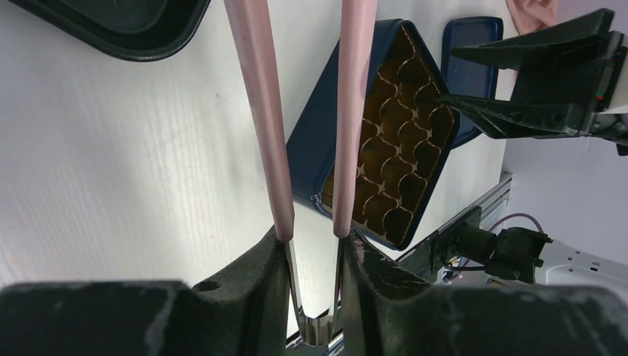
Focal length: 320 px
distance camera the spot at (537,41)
27.0 cm.

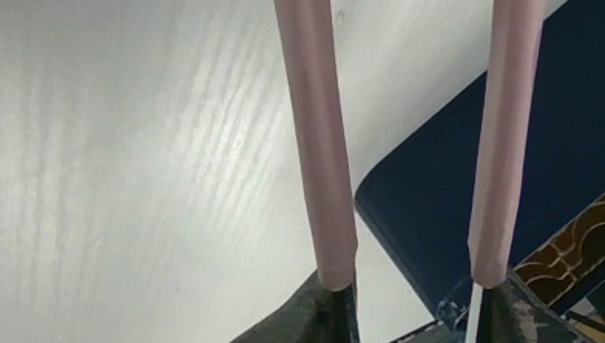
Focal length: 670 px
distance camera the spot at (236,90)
17.1 cm.

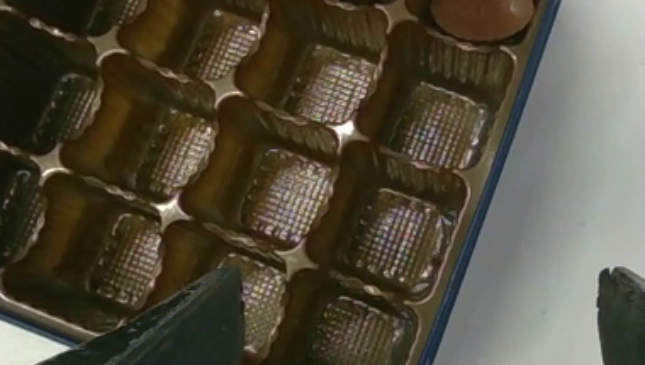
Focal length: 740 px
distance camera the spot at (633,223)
25.9 cm.

